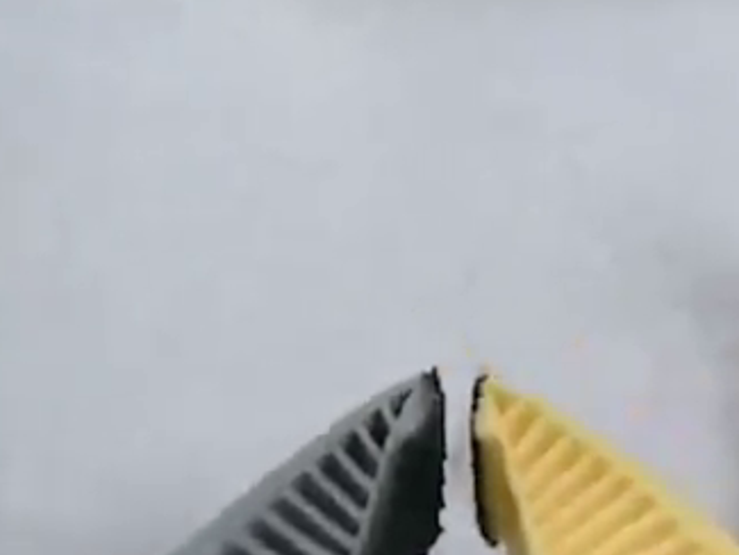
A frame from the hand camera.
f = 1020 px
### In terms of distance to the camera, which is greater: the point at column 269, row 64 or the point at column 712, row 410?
point at column 269, row 64

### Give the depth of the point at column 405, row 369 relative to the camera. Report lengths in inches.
9.9

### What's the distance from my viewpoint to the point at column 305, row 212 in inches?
11.4

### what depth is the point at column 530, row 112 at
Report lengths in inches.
12.0

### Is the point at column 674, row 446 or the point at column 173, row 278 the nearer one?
point at column 674, row 446

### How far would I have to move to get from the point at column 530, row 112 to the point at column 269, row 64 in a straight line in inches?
3.5

